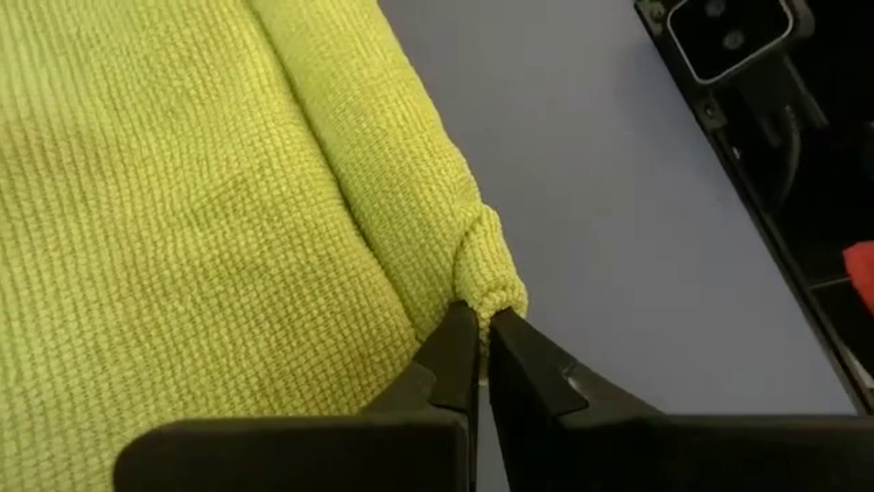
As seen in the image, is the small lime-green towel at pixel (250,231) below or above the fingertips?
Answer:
The small lime-green towel at pixel (250,231) appears above the fingertips in the image.
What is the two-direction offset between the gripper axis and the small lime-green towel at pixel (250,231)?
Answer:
The sideways and vertical offset from the gripper's axis to the small lime-green towel at pixel (250,231) is 58mm left and 22mm up.
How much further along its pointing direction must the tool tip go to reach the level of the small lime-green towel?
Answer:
Only counting the approach direction, the small lime-green towel is forward of the fingertip plane by 10mm.
